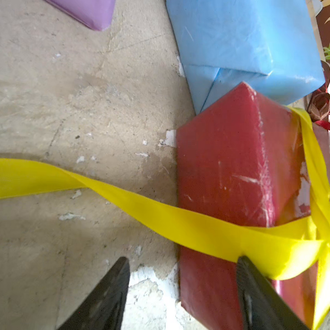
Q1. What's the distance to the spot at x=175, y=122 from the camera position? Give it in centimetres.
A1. about 16.5 centimetres

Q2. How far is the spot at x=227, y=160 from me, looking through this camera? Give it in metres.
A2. about 0.107 metres

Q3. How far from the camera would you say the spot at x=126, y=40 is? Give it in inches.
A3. about 6.0 inches

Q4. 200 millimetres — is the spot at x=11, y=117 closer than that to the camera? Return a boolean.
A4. true

